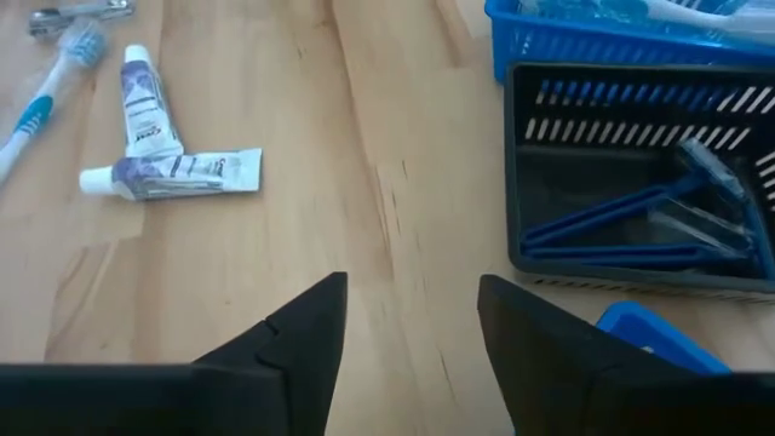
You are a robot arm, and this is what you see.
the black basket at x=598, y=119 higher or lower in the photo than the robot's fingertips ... higher
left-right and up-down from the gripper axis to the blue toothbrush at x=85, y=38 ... 241 mm left / 82 mm up
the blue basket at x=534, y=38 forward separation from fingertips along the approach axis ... 138 mm
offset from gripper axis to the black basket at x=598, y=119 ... 106 mm right / 32 mm up
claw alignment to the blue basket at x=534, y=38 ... 71 mm right / 74 mm up
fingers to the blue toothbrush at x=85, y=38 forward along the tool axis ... 234 mm
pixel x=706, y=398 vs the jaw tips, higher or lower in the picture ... lower
